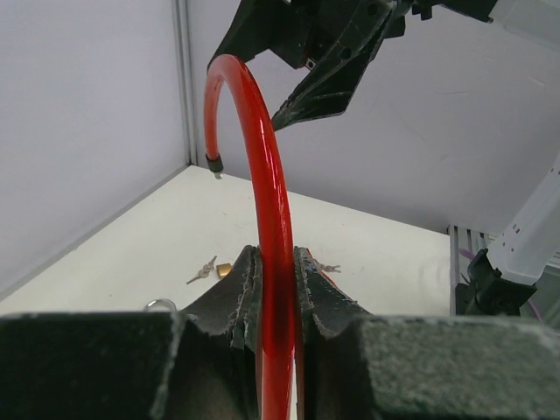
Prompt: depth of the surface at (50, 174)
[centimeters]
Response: 61.1 centimeters.

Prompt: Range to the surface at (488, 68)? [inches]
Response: 25.1 inches.

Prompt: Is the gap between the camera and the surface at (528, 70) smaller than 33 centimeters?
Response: No.

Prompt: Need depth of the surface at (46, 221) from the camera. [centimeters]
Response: 62.8 centimeters.

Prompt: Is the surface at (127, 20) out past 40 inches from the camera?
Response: No.

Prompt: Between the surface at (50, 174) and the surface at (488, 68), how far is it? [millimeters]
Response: 830 millimeters.

